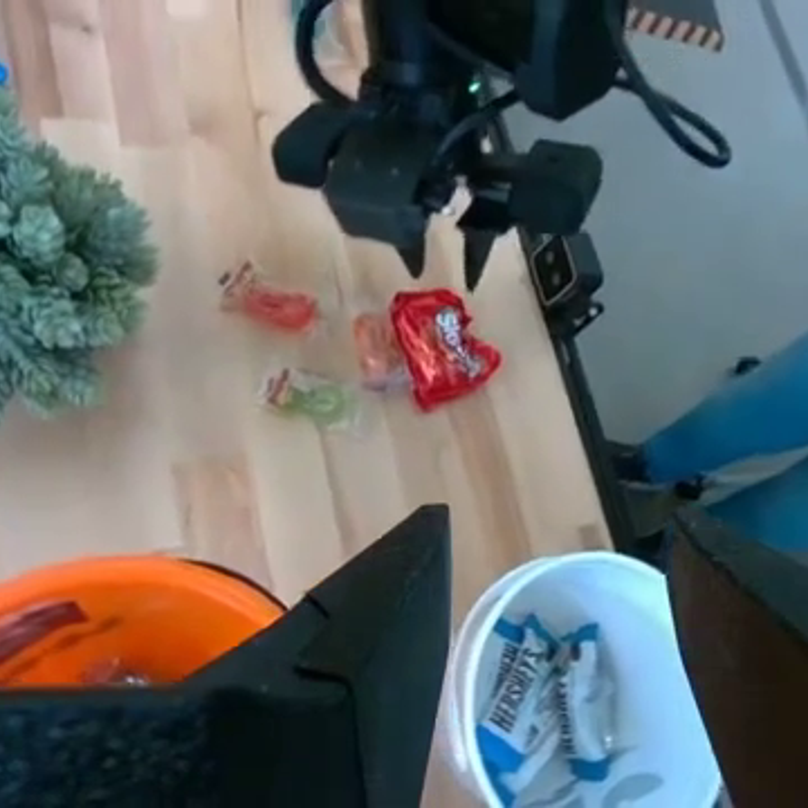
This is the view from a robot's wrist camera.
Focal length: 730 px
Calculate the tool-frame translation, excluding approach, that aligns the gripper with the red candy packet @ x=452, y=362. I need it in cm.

left by 4 cm; down by 8 cm

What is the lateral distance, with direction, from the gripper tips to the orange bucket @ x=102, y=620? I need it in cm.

left by 18 cm

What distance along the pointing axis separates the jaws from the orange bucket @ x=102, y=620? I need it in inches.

about 6 in

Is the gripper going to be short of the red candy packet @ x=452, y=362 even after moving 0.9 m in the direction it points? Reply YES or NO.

NO

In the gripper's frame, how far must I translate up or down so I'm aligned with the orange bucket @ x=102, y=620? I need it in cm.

down by 14 cm

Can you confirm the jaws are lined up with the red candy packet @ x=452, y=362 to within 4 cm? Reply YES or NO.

NO

